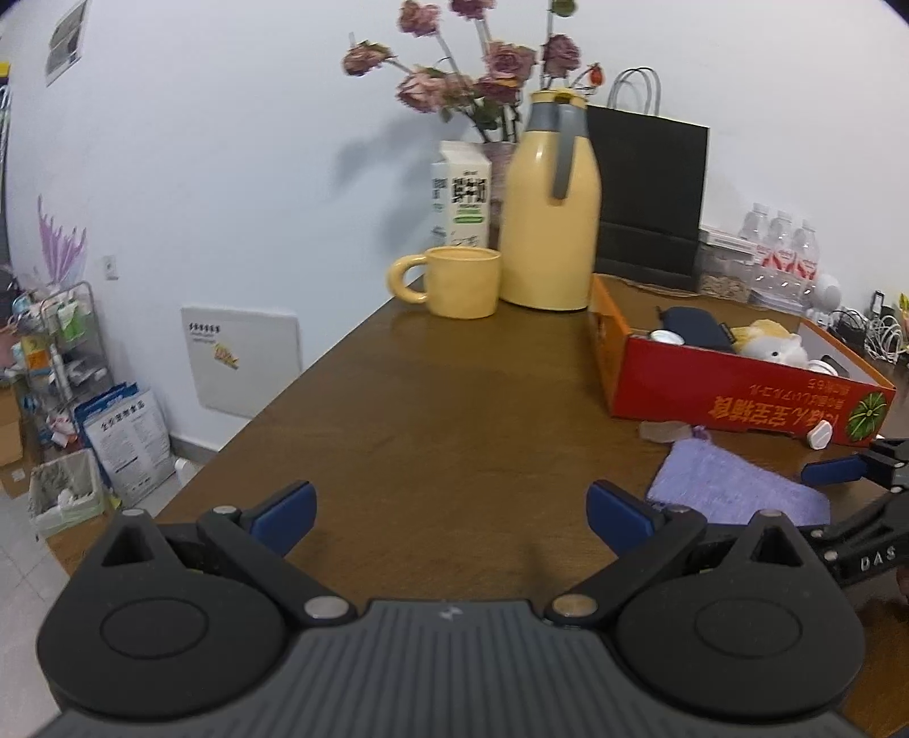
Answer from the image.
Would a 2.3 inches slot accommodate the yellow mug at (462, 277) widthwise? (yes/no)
no
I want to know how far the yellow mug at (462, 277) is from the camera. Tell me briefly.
19.6 inches or so.
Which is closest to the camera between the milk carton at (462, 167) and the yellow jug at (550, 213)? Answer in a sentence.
The nearer one is the yellow jug.
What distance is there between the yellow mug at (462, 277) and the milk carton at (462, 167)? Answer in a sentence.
I get 8.6 inches.
